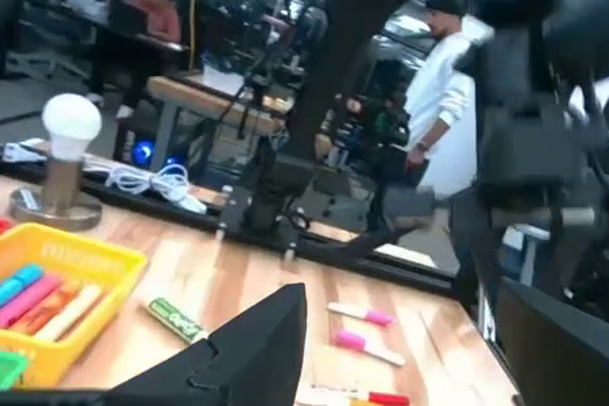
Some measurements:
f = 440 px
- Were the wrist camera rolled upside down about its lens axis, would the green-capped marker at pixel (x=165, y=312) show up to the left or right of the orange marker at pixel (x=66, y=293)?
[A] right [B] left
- [B] left
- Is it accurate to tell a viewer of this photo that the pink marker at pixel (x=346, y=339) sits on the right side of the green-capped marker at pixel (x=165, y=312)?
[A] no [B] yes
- [B] yes
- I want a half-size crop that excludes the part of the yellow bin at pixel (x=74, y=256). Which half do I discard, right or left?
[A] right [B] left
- [B] left
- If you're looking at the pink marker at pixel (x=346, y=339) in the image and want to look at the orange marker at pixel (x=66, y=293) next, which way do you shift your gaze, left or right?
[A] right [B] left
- [B] left
